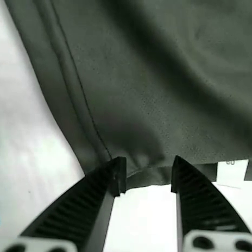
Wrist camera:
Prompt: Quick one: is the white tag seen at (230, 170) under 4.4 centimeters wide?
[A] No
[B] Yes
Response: B

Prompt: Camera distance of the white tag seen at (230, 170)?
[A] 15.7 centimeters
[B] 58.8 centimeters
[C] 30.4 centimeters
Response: A

